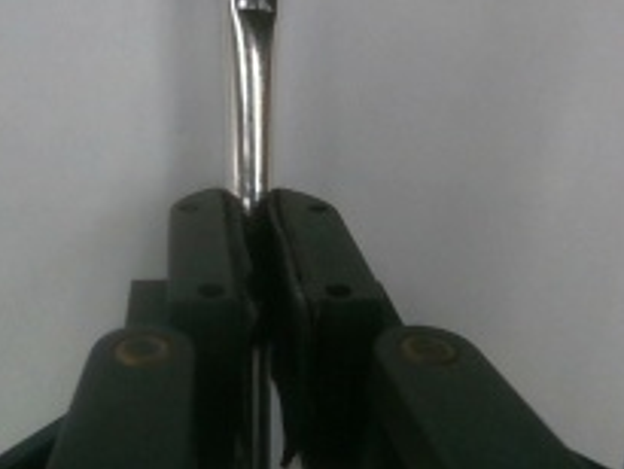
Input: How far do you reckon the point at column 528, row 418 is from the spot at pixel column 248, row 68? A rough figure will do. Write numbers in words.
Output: fifty-seven millimetres
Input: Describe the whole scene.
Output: A dark two-fingered gripper reaches up from the bottom of the view, with a slim, shiny metal object clamped between its fingers. Behind it is a plain, light grey surface with soft shadows. Nothing else is clearly visible.
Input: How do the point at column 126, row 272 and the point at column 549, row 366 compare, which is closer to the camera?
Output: the point at column 126, row 272
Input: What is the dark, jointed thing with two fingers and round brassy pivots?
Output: A robot gripper
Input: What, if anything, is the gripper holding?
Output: It is holding a thin, shiny silver metal rod or handle between its two fingers.
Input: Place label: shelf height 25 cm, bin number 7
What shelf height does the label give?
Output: 25 cm
